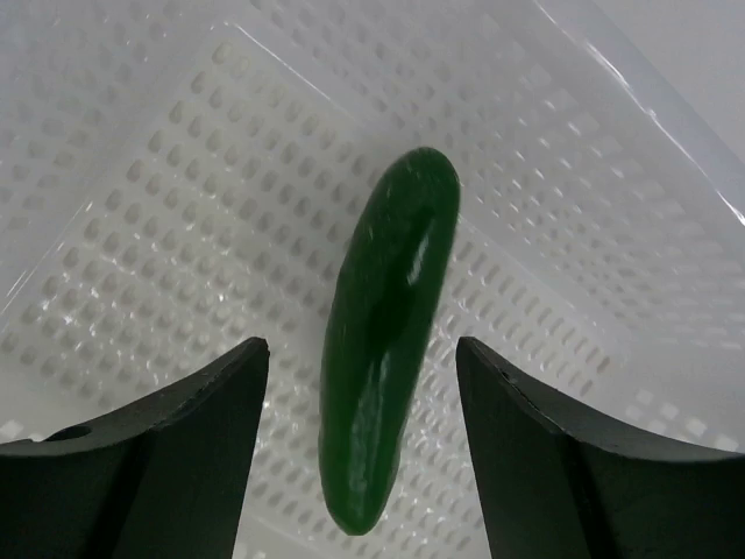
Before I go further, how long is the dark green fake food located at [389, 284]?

The maximum extent of the dark green fake food located at [389, 284] is roughly 14.9 centimetres.

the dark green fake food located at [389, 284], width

The estimated width of the dark green fake food located at [389, 284] is 3.8 centimetres.

